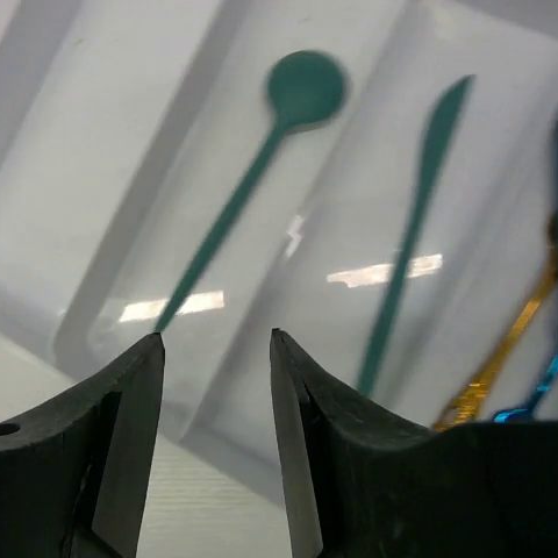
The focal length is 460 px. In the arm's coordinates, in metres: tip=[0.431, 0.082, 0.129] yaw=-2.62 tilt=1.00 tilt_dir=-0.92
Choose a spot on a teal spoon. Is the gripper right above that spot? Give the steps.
Teal spoon: pixel (306, 84)
Going straight down, the gripper lands at: (257, 339)
Offset right in the picture ≈ 0.029 m
Offset up in the picture ≈ 0.131 m
Picture right, in the arm's axes = (cos(yaw), sin(yaw)) = (cos(-2.62), sin(-2.62)) = (-0.867, -0.498)
Picture up, in the arm's axes = (-sin(yaw), cos(yaw)) = (0.498, -0.867)
Move = offset right * picture right + offset up * picture up = 0.029 * (-0.867, -0.498) + 0.131 * (0.498, -0.867) = (0.040, -0.128) m
Goal = tip + move = (0.431, 0.082) + (0.040, -0.128) = (0.471, -0.046) m
Length of the move = sqrt(0.040^2 + (-0.128)^2) = 0.134 m
Lined up (within 0.02 m)? 0.134 >= 0.02, so no
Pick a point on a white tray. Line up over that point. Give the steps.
White tray: pixel (115, 122)
Going straight down, the gripper lands at: (257, 339)
Offset right in the picture ≈ -0.080 m
Offset up in the picture ≈ 0.124 m
Picture right, in the arm's axes = (cos(yaw), sin(yaw)) = (cos(-2.62), sin(-2.62)) = (-0.867, -0.498)
Picture up, in the arm's axes = (-sin(yaw), cos(yaw)) = (0.498, -0.867)
Move = offset right * picture right + offset up * picture up = -0.080 * (-0.867, -0.498) + 0.124 * (0.498, -0.867) = (0.131, -0.068) m
Goal = tip + move = (0.431, 0.082) + (0.131, -0.068) = (0.562, 0.014) m
Length of the move = sqrt(0.131^2 + (-0.068)^2) = 0.148 m
Lined up already (within 0.02 m)? 0.148 >= 0.02, so no
